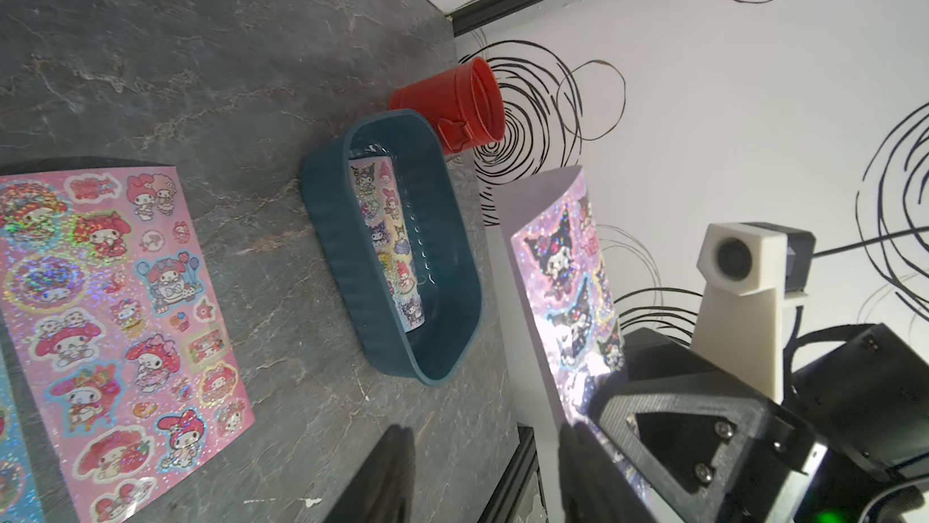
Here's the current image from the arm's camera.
[INFO] tool tip to the red cup: 37.4 centimeters.
[INFO] left or right from the jaws to the dark teal storage box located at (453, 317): Left.
[INFO] the dark teal storage box depth from viewpoint: 45.7 centimeters.
[INFO] distance, fingertips to the lilac sticker sheet located at (374, 169): 32.7 centimeters.
